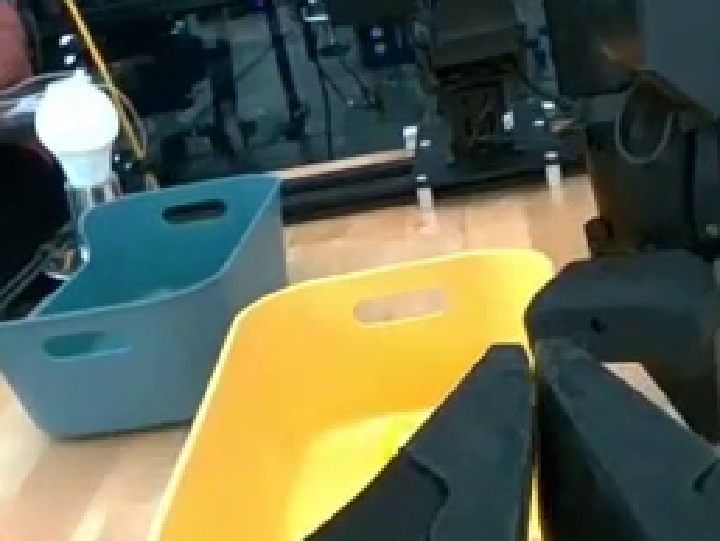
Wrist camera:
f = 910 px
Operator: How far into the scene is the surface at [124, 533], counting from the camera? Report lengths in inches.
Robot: about 16.9 in
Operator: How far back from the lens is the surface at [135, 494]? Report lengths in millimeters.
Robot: about 457 mm
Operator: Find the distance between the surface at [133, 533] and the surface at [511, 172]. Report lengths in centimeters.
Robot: about 44.0 cm
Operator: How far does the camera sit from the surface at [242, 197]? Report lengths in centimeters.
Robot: about 63.8 cm
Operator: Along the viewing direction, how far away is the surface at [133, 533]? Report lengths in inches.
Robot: about 16.9 in
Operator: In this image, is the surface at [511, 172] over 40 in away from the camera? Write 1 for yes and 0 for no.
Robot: 0
